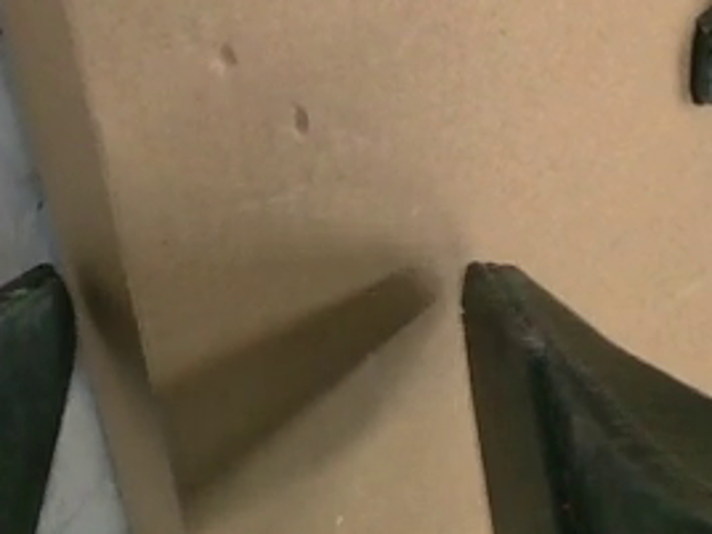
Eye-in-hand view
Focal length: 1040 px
Between the spot at pixel 537,389 and the spot at pixel 168,410, the one that lies farther from the camera is the spot at pixel 168,410.
Comparing the spot at pixel 272,3 and the spot at pixel 591,43, the smaller distance from the camera belongs to the spot at pixel 272,3.
Of the spot at pixel 118,126 and the spot at pixel 604,147, the more distant from the viewpoint is the spot at pixel 604,147.
Seen from the camera, the spot at pixel 588,152 lies at a depth of 6.6 inches.
The distance from the spot at pixel 118,126 to the spot at pixel 168,410 is 1.6 inches.
distance from the spot at pixel 272,3 to the spot at pixel 588,152 is roughly 2.5 inches
